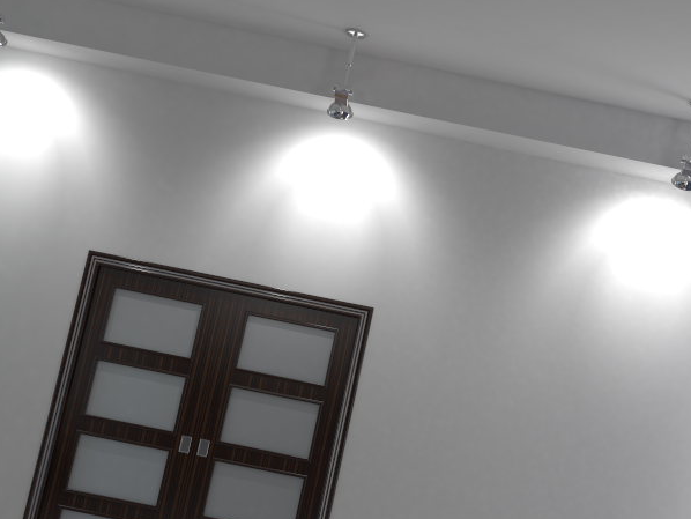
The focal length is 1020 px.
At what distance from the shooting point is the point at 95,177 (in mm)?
6486

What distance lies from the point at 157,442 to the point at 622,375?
9.28ft

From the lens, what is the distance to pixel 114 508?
613cm

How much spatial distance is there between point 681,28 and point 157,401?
143 inches

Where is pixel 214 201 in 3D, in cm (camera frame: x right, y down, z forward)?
(-80, -35, 642)

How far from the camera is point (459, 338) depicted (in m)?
6.18

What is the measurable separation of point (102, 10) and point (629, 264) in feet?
11.5

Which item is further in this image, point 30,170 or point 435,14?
point 30,170

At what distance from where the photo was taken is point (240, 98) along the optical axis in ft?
21.4

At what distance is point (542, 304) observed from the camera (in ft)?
20.3

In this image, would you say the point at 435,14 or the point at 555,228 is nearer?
the point at 435,14

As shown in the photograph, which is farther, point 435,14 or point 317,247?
point 317,247

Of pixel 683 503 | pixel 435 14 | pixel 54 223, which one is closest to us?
pixel 435 14

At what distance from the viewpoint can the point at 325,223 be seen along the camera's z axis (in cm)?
636

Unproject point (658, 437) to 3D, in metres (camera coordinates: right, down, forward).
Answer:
(1.89, 1.07, 6.01)

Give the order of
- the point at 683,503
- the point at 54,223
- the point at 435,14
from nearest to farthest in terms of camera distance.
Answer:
the point at 435,14 → the point at 683,503 → the point at 54,223

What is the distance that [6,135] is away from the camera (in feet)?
21.5

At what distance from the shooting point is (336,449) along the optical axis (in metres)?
6.09

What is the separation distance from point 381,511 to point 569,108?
2.65 meters

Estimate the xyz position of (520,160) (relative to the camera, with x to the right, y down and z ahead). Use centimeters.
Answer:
(109, -62, 637)

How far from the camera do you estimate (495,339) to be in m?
6.17

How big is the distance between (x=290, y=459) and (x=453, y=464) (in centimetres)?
98

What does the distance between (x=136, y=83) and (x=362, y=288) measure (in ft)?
6.23
